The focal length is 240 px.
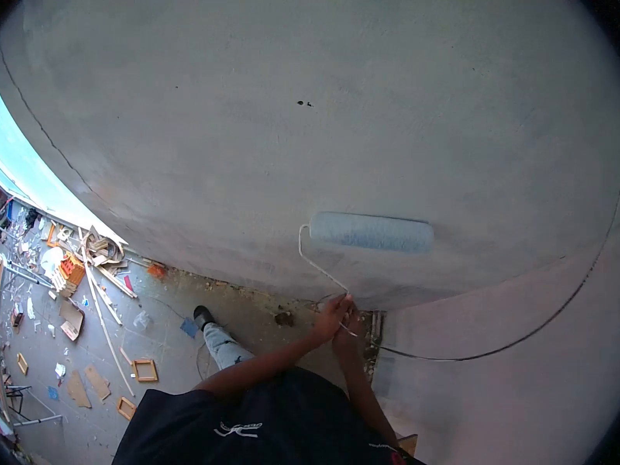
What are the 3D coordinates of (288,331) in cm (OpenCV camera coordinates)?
(-12.7, 58.9, 133.2)

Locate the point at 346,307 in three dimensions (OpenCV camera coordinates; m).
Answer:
(0.079, 0.161, 0.492)

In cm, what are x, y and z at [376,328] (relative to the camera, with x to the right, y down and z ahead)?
(46.0, 65.3, 148.6)

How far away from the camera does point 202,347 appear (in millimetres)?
1192

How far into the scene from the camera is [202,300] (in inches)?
51.40

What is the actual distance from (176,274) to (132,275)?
336 millimetres

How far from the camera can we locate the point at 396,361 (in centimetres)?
119.3

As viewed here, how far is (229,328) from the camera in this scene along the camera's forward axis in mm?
1218

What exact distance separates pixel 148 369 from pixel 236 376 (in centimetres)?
116.3

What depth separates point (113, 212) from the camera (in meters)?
0.68

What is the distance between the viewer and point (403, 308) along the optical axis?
1.24 metres

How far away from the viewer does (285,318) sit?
1366 millimetres

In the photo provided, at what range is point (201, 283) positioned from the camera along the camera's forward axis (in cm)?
136.4

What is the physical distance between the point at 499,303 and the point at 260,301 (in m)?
1.25

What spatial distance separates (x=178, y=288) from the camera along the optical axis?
129.0 cm
